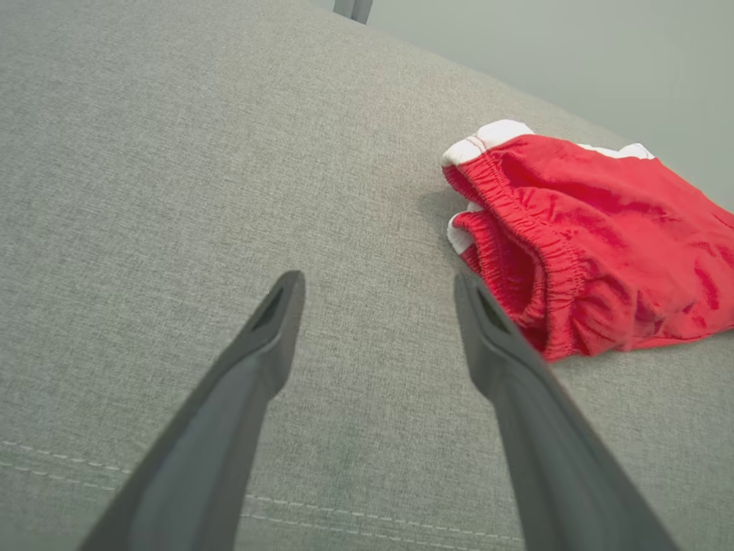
(1) Given the spot at pixel (131, 433) and the waistband at pixel (535, 252), return the one closer to the camera. Answer in a sentence.
Solution: The spot at pixel (131, 433) is closest.
(2) Given the spot at pixel (196, 295) and the spot at pixel (502, 396), return the one closer to the camera. Answer in a sentence.
Solution: The spot at pixel (502, 396) is closest.
(3) Given the spot at pixel (378, 102) and the spot at pixel (693, 443), return the one closer to the camera. Answer in a sentence.
Solution: The spot at pixel (693, 443) is closest.
(4) Given the spot at pixel (573, 102) and the spot at pixel (468, 526), return the one closer to the camera. Answer in a sentence.
Solution: The spot at pixel (468, 526) is closest.
